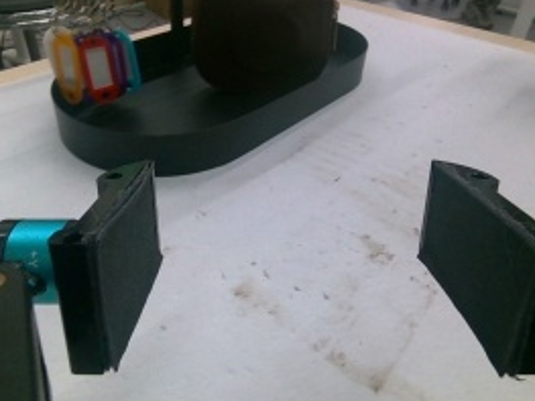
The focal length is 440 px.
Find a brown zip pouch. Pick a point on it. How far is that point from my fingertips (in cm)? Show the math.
Where the fingertips would meet: pixel (290, 216), depth: about 11.4 cm
Brown zip pouch: pixel (263, 23), depth: about 32.6 cm
Forward = object depth - fingertip depth = 32.6 - 11.4 = 21.2 cm
Right of the fingertips: about -0.2 cm
Down from the fingertips: about -12.8 cm
Total distance = sqrt(forward^2 + right^2 + down^2) = sqrt(21.2^2 + (-0.2)^2 + (-12.8)^2) = 24.8 cm
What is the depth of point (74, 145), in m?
0.280
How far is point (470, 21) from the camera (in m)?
2.714
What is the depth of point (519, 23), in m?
2.353
